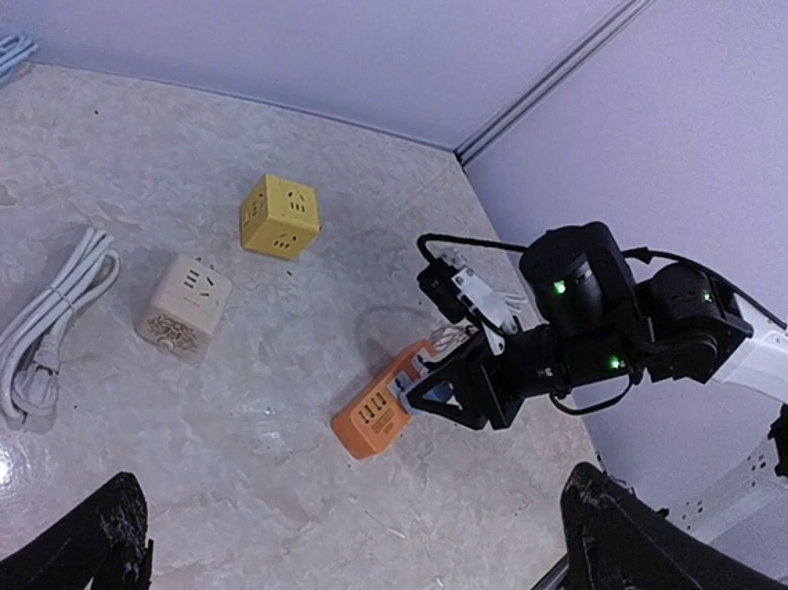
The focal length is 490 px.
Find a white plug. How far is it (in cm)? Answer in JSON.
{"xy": [181, 319], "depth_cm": 34.5}
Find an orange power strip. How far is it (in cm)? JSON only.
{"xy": [375, 417], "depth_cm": 43.7}
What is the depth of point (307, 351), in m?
0.47
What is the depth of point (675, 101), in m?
0.67
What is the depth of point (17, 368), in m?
0.27
